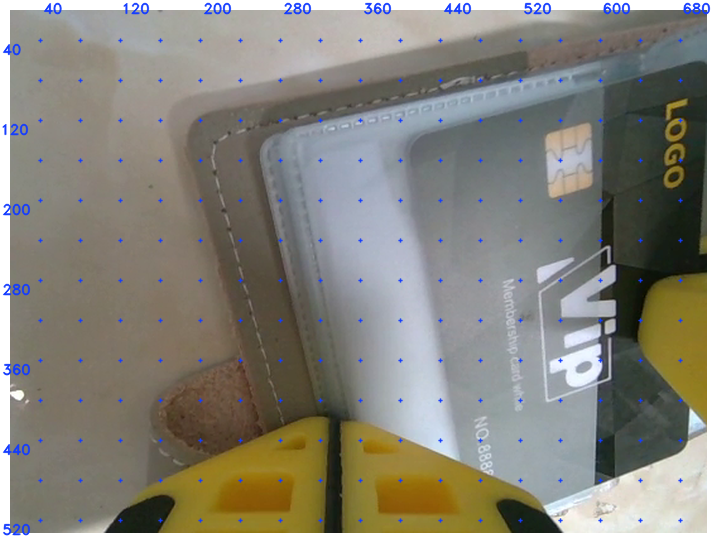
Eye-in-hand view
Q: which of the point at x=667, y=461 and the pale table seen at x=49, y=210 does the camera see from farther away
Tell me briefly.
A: the point at x=667, y=461
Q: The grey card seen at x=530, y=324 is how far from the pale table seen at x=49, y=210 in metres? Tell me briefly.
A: About 0.085 m.
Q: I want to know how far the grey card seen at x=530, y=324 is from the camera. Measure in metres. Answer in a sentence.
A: The camera is 0.097 m from the grey card seen at x=530, y=324.
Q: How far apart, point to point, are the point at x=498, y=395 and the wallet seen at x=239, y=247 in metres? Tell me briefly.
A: 0.058 m or so.
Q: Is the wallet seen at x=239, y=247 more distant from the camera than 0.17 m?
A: No.
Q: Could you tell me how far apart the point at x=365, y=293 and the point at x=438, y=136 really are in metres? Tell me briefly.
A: Straight line: 0.028 m.
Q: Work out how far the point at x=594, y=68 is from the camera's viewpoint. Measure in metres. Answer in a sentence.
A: Its depth is about 0.087 m.
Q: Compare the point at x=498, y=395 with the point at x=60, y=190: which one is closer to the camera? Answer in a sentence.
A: Pretty sure it's the point at x=60, y=190.
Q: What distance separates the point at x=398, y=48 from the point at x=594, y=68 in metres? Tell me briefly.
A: Close to 0.035 m.
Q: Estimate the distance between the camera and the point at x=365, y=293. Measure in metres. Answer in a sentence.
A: It's 0.084 m away.
